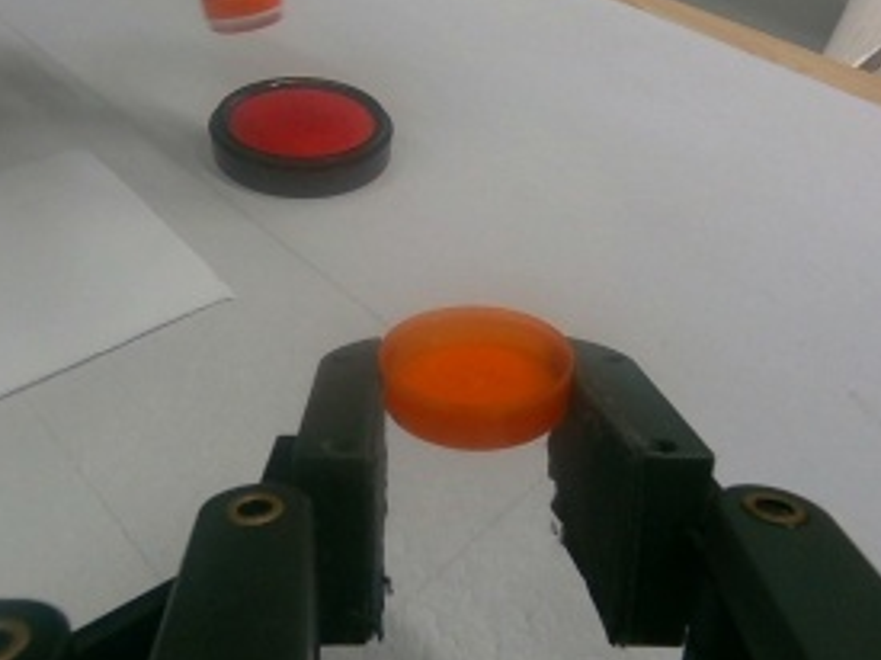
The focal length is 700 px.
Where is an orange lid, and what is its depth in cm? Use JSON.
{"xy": [478, 363], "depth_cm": 9.0}
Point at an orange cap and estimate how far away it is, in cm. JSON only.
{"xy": [241, 14], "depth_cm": 21.8}
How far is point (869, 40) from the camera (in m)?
1.614
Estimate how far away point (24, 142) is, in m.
0.261
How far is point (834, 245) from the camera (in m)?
0.256
